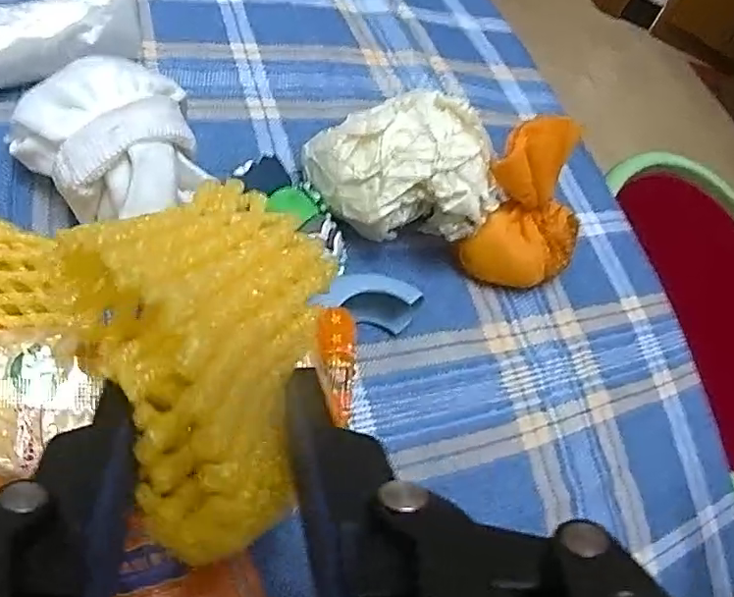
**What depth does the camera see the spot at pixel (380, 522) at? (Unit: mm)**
78 millimetres.

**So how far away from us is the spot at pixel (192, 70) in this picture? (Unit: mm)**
236 millimetres.

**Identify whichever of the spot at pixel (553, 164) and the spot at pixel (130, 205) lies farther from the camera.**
The spot at pixel (553, 164).

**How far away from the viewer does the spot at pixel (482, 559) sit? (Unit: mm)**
72 millimetres.

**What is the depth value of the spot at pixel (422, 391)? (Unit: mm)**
202 millimetres.

